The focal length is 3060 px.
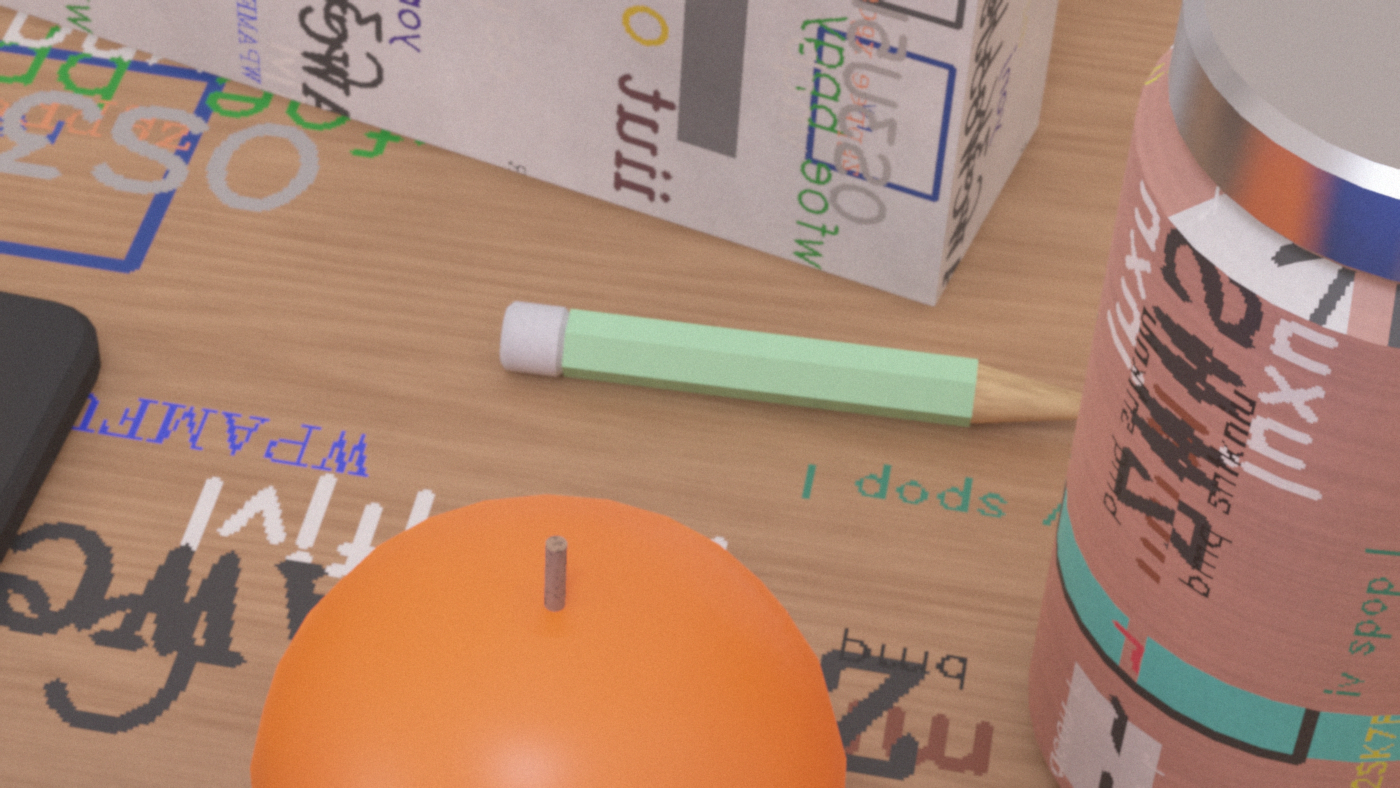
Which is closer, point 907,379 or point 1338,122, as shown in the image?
point 1338,122

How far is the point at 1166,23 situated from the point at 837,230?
3.79 inches

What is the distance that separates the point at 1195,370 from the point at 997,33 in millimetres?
130

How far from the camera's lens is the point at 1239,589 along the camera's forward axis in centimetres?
36.7

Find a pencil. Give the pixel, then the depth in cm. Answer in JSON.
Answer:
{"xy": [773, 368], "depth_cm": 46.8}

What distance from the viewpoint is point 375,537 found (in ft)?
1.479

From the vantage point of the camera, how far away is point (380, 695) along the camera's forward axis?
0.349 meters

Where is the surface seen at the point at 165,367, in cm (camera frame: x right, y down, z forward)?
(-8.3, -0.4, 47.4)

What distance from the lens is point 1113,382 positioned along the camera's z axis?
37.2 cm

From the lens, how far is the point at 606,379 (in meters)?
0.475

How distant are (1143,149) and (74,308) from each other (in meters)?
0.190

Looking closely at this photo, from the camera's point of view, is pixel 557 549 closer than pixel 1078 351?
Yes

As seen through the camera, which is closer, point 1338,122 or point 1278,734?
point 1338,122

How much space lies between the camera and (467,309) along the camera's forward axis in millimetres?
487

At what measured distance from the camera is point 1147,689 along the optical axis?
1.273 ft

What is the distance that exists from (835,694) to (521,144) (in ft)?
0.399

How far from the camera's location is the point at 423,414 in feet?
1.541

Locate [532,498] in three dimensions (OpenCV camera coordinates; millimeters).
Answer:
(-20, 13, 374)
